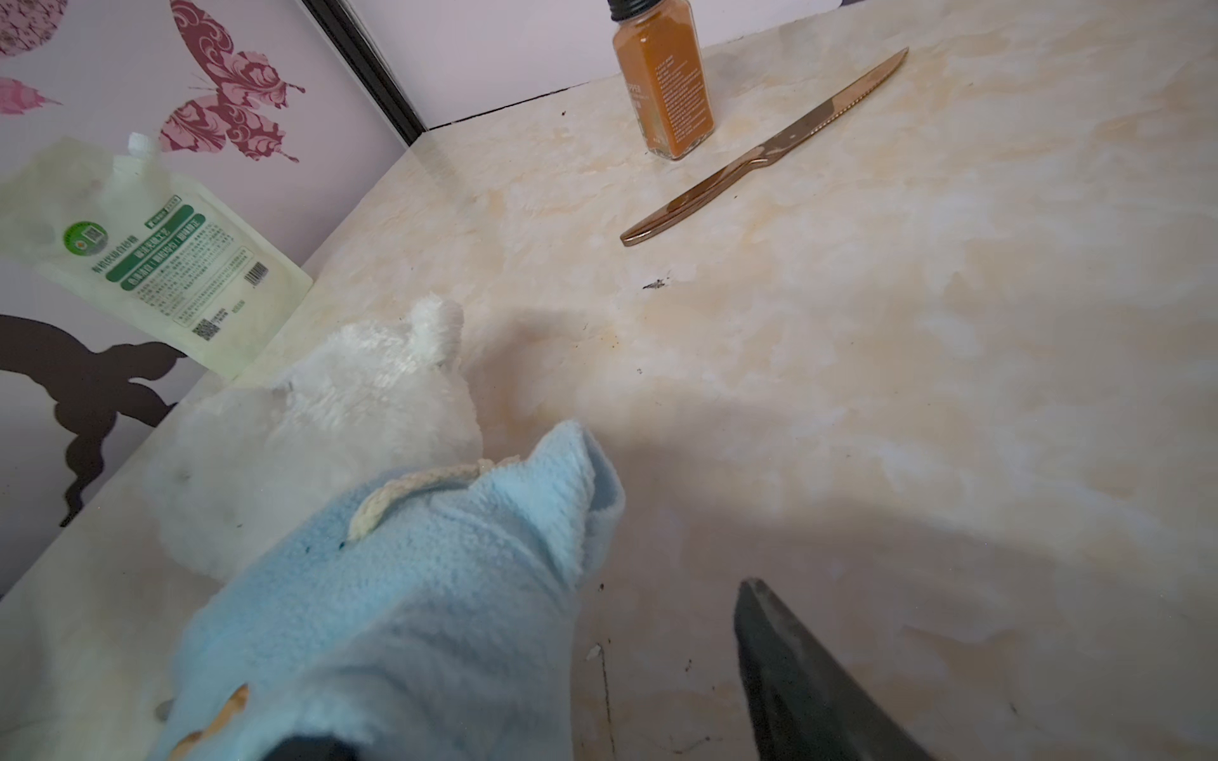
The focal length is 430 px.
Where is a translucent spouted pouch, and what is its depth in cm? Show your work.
Position in the image: (116, 226)
Opposite edges: (110, 313), (188, 177)
Size in pixels = √((188 − 110)² + (313 − 177)²) = 157 px
Physical size ≈ 13.7 cm
Depth = focal length × physical size / size in pixels = 430 × 13.7 / 157 = 37.5 cm
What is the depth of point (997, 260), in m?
0.179
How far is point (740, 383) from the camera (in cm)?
19.8
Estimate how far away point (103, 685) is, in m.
0.272
